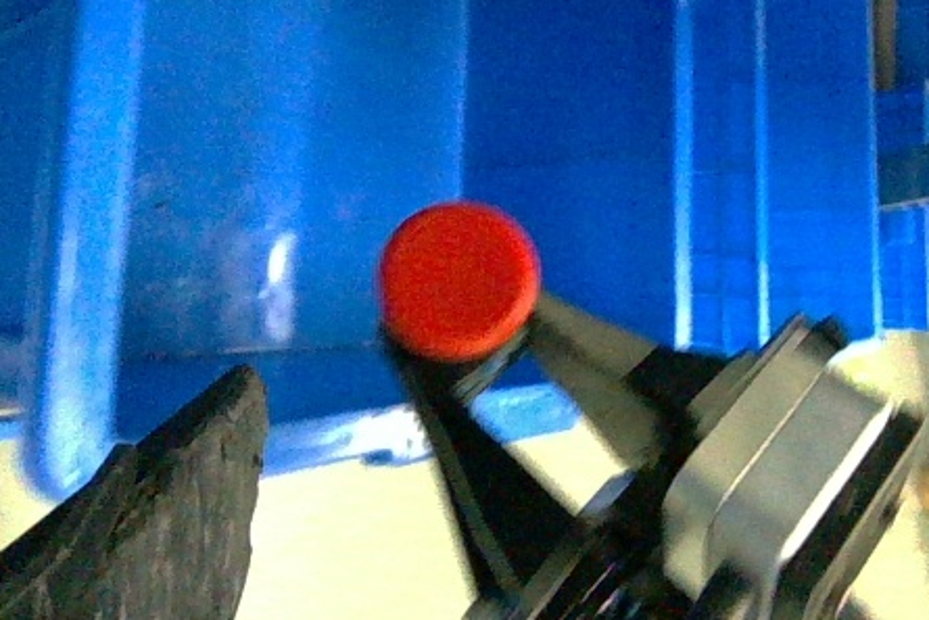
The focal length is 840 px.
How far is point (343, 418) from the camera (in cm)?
28.6
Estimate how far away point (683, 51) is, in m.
0.502
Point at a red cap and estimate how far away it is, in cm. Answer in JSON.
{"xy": [460, 268], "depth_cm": 18.7}
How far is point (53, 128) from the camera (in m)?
0.216
